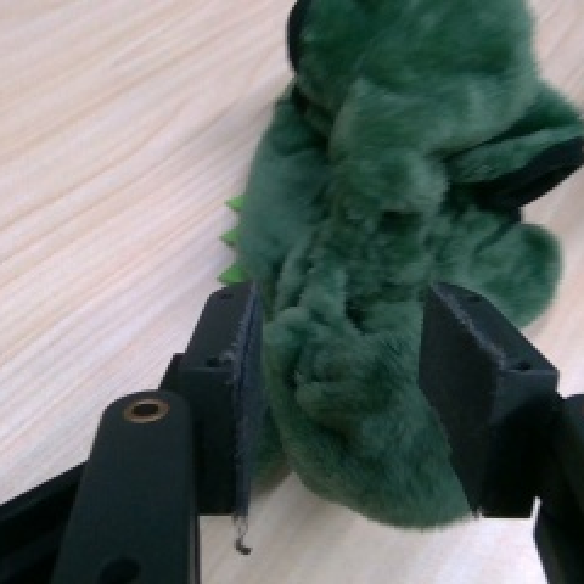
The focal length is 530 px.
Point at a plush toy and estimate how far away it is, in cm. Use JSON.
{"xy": [402, 183], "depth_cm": 18.7}
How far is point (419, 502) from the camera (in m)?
0.15
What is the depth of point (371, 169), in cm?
18.8
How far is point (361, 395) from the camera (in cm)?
16.1
